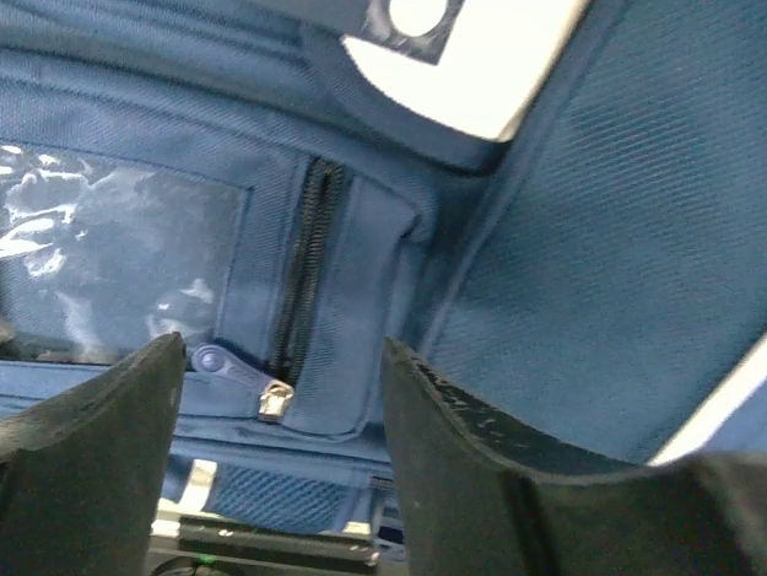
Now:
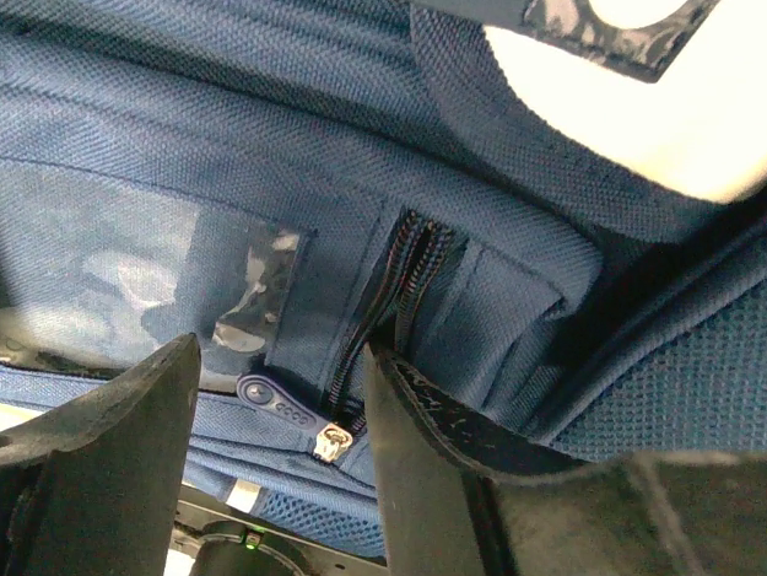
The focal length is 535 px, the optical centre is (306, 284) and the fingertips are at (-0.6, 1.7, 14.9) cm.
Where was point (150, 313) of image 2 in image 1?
[119, 290]
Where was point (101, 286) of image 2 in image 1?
[83, 268]
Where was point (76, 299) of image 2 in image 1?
[60, 283]
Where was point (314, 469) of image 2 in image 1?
[262, 432]
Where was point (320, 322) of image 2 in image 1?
[260, 278]
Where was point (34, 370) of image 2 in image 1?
[12, 359]
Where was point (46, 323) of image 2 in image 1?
[27, 314]
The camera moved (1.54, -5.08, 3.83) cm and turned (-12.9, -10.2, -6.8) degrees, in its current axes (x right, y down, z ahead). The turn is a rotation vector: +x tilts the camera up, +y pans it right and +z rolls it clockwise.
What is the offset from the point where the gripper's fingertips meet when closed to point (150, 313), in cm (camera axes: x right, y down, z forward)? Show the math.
Match in image 1: (119, 290)
Lens distortion: small
Without the rotation = (119, 290) rotated by (12.9, 10.2, 6.8) degrees = (225, 154)
Shift in y = 154 - 313 = -159 px
Pixels from centre = 154 - 284 = -130 px
Depth = (focal length * move down - pixels from centre * move ahead) / shift = (535 * (-5.08) - (-130) * 3.83) / (-159) = (-2717.8 - (-497.9)) / (-159) = -2219.9 / (-159) = 14.0 cm
Right of the camera = (x - centre x) * depth / focal length = (150 - 306) * 14.0 / 535 = -4.1 cm
Down from the camera = (y - centre y) * depth / focal length = (313 - 284) * 14.0 / 535 = 0.8 cm
From the fingertips = (right, down, depth) - fingertips = (-4.1, 0.8, 14.0) - (-0.6, 1.7, 14.9) = (-3.5, -0.9, -0.9) cm
Would closing now pinch that exact spot? maybe
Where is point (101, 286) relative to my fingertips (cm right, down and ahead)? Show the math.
Match in image 1: (83, 268)
Lens distortion: small
Without the rotation = (83, 268) rotated by (12.9, 10.2, 6.8) degrees = (193, 128)
Shift in y = 128 - 286 = -158 px
Pixels from centre = 128 - 284 = -156 px
Depth = (focal length * move down - pixels from centre * move ahead) / shift = (535 * (-5.08) - (-156) * 3.83) / (-158) = (-2717.8 - (-597.48)) / (-158) = -2120.32 / (-158) = 13.4 cm
Right of the camera = (x - centre x) * depth / focal length = (101 - 306) * 13.4 / 535 = -5.1 cm
Down from the camera = (y - centre y) * depth / focal length = (286 - 284) * 13.4 / 535 = 0.1 cm
From the fingertips = (right, down, depth) - fingertips = (-5.1, 0.1, 13.4) - (-0.6, 1.7, 14.9) = (-4.5, -1.6, -1.5) cm
Would closing now pinch that exact spot? no
